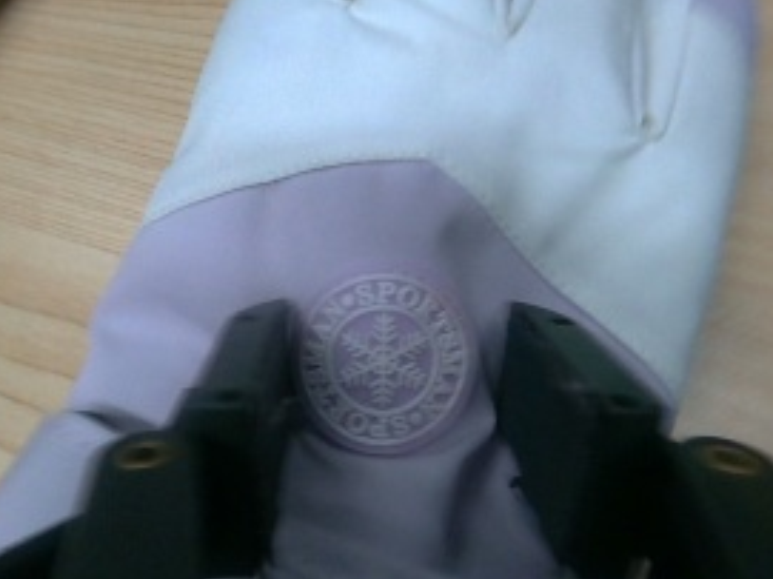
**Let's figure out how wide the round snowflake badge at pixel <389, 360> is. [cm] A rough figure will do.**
Approximately 3 cm.

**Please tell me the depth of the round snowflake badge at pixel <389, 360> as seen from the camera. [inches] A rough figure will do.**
Approximately 4 in.

